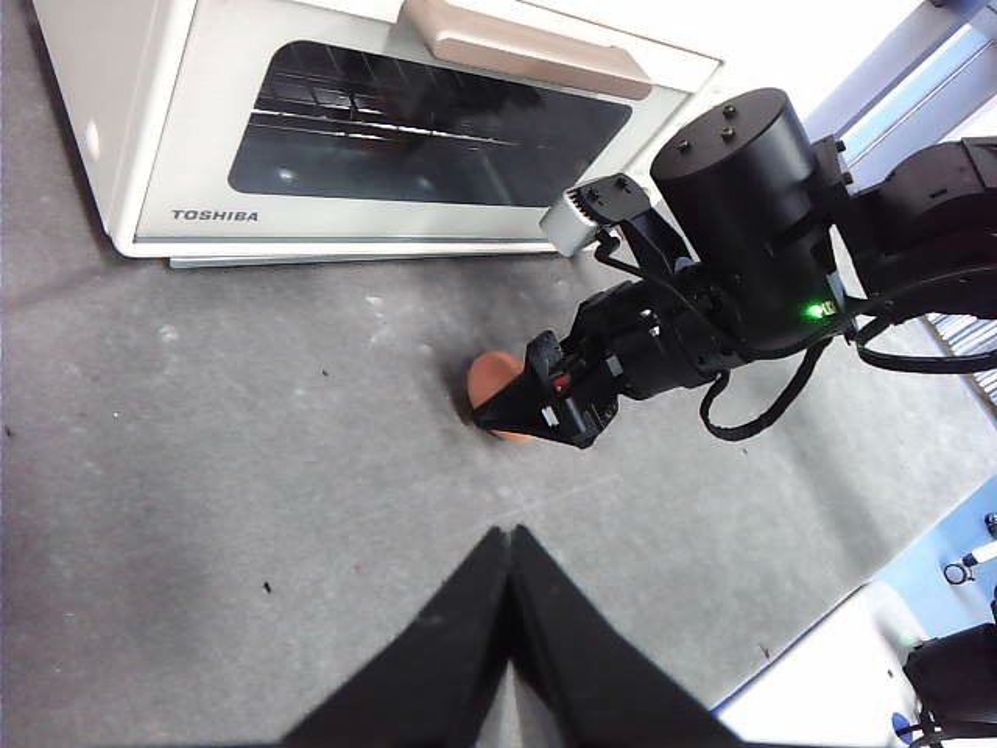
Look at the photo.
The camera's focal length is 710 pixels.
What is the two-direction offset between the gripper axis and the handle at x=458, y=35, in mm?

21 mm left, 98 mm up

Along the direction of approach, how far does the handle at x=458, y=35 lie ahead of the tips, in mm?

194 mm

